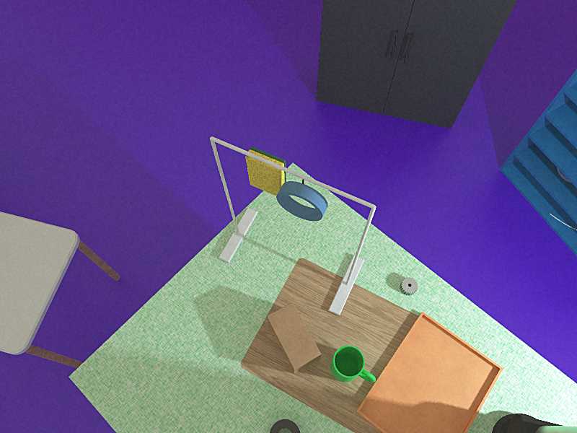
> What's the z-distance of the box at (x=293, y=338) from the camera? Use centimeters. Number only.
106.2
> How far back from the lens is the tray at (x=430, y=383)? Use centimeters. Number only.
109.5
> The mug at (x=349, y=364): more than 50cm from the lens or not? Return a boolean.
true
> distance from camera to the sponge at (x=265, y=172)? Use centimeters. Number only.
85.5
> closer one? pixel (x=498, y=372) / pixel (x=362, y=68)
pixel (x=498, y=372)
